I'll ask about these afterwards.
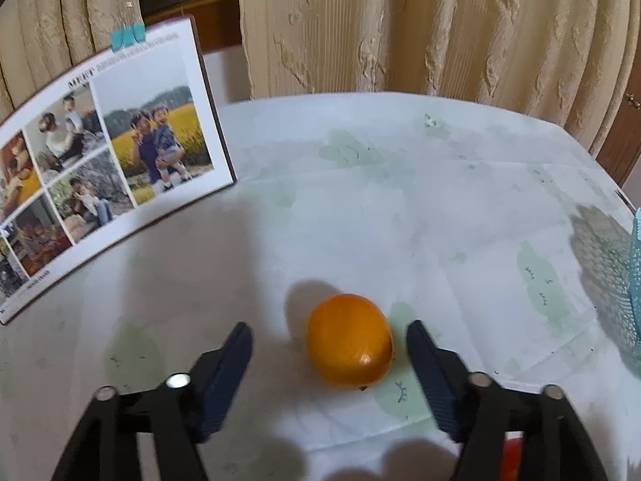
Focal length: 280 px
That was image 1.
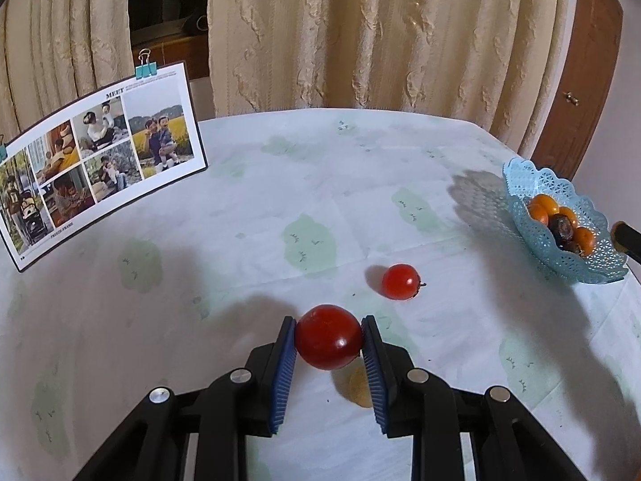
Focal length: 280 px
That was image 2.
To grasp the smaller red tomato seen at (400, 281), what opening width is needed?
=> 0.030 m
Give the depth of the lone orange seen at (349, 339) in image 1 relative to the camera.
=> 0.106 m
